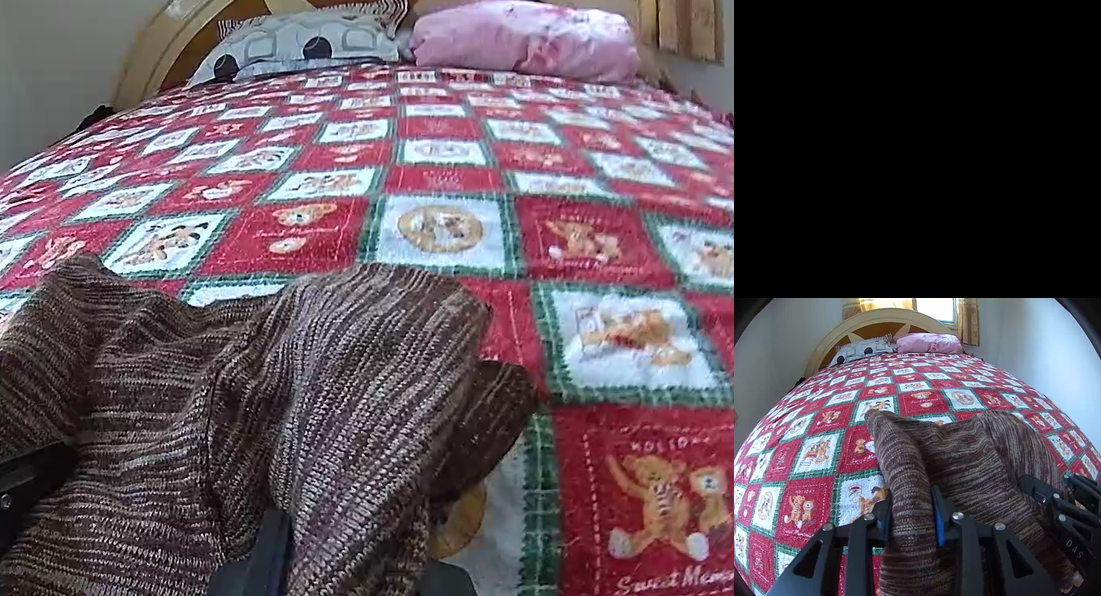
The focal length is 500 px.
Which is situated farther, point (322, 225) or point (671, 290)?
point (322, 225)

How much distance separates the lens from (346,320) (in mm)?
140

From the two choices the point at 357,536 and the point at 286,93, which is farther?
the point at 286,93

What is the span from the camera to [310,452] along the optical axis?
0.348 feet

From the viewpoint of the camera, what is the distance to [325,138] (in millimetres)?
545

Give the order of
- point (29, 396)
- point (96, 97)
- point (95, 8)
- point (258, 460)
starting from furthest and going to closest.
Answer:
1. point (96, 97)
2. point (95, 8)
3. point (29, 396)
4. point (258, 460)

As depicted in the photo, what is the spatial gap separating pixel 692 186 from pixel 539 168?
161mm

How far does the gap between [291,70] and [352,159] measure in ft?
3.151

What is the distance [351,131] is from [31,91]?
1.932 meters

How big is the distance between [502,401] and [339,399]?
0.045 metres

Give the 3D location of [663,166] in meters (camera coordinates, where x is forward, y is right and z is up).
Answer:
(0.456, 0.315, 0.154)

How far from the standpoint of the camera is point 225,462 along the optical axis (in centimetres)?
12.1

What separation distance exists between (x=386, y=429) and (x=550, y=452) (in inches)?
3.08

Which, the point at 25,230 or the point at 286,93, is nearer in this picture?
the point at 25,230

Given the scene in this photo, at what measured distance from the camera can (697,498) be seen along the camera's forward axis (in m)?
0.129

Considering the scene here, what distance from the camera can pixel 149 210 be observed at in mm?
388

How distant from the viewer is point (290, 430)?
0.116 metres

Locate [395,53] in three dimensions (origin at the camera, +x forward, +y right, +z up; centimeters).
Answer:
(120.1, 8.2, 64.8)

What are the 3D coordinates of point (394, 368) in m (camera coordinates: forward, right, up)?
(0.121, 0.007, -0.017)

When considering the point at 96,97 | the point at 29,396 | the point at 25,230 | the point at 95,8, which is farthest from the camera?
the point at 96,97

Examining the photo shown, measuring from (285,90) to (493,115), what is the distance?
516 millimetres

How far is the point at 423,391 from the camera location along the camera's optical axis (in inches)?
4.50

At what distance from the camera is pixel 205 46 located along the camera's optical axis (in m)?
1.531
